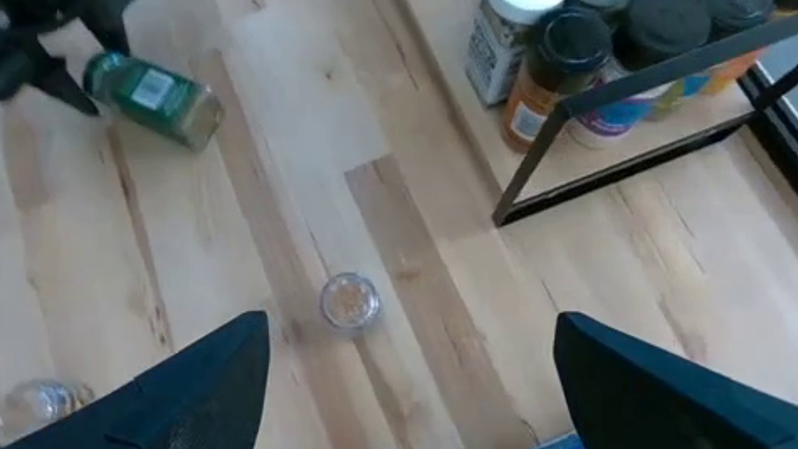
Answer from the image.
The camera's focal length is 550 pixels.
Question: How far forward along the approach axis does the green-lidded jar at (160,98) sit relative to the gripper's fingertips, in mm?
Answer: 341 mm

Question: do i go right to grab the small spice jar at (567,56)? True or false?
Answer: true

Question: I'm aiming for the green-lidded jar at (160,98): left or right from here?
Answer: left

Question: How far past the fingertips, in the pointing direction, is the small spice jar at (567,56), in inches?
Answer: 8.6 in

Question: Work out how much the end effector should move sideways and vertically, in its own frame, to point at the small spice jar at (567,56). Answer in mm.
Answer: right: 101 mm and up: 46 mm

